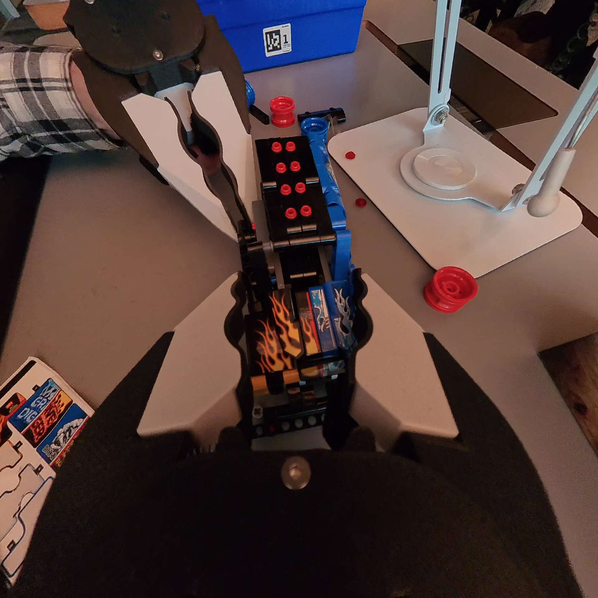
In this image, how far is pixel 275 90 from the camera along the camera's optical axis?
0.359m

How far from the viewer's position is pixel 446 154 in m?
0.264

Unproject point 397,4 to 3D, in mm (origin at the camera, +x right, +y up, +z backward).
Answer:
(196, 585, -499)

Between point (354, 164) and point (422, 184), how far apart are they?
2.96 inches

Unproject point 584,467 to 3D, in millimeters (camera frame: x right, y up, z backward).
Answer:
(168, -99, -148)

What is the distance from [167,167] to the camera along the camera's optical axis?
155mm

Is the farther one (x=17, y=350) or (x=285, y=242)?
(x=17, y=350)

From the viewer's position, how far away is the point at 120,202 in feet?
0.856

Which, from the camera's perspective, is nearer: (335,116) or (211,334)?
(211,334)

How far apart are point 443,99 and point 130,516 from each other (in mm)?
383

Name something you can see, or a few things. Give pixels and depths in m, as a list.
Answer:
- blue bin [323, 29]: 0.367 m
- blue beam [330, 187]: 0.142 m
- grey table [113, 265]: 0.224 m
- red wheel hub [450, 289]: 0.194 m

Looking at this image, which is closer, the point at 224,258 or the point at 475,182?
the point at 224,258

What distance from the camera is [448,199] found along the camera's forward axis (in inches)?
9.48

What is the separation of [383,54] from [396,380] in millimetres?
542

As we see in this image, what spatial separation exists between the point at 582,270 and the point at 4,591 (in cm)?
43.2

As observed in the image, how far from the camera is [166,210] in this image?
25.4cm

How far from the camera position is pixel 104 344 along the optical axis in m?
0.191

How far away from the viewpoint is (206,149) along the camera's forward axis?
203mm
